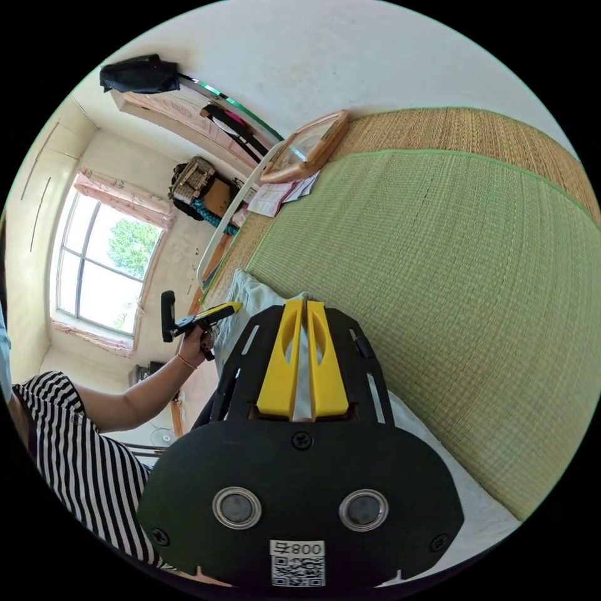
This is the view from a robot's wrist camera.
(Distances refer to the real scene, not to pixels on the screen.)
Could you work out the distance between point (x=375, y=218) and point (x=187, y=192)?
~7.0 ft
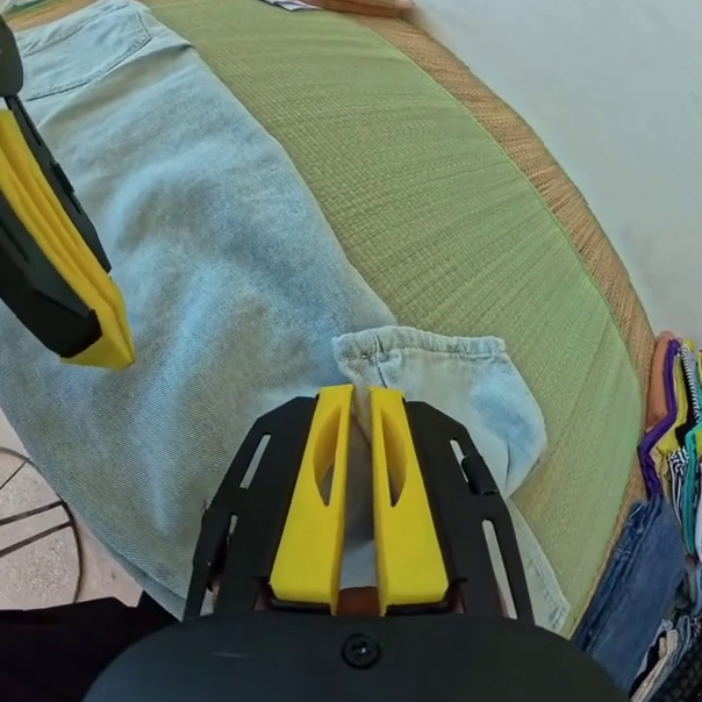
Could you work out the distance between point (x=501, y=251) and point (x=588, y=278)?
~1.0 ft
